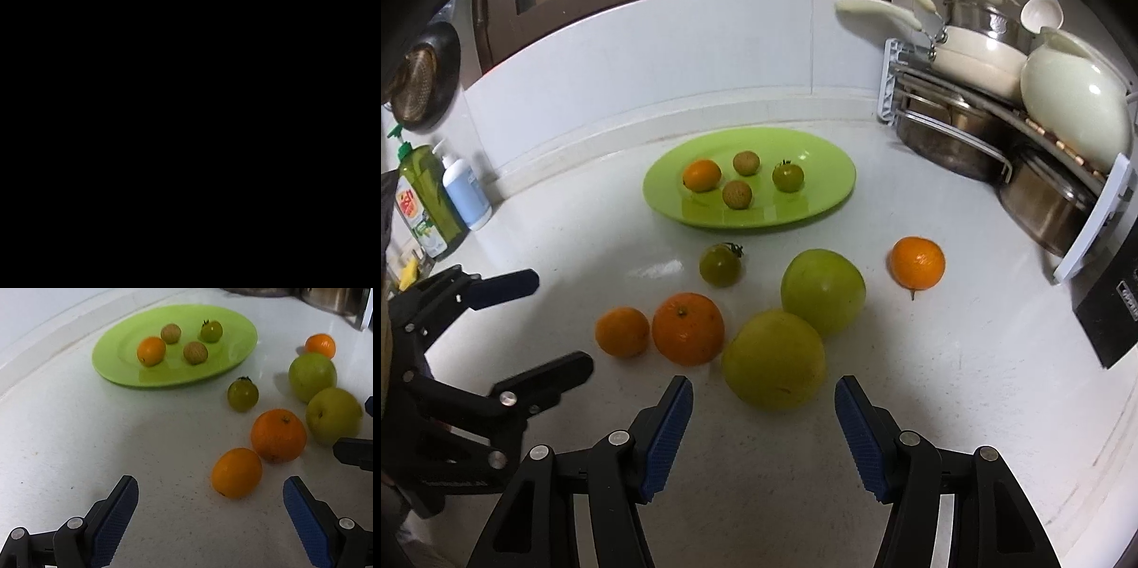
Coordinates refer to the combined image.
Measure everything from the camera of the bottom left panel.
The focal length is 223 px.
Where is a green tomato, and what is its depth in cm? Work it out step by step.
Pixel: (212, 330)
Edge pixels: (201, 329), (223, 334)
Size in pixels = √((223 − 201)² + (334 − 329)²) = 23 px
Actual size ≈ 2.9 cm
Distance = focal length × actual size / size in pixels = 223 × 2.9 / 23 = 28.1 cm
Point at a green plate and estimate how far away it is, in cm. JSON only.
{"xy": [126, 376], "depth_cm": 22.3}
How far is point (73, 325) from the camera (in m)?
0.312
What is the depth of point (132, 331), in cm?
31.0
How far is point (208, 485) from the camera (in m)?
0.158
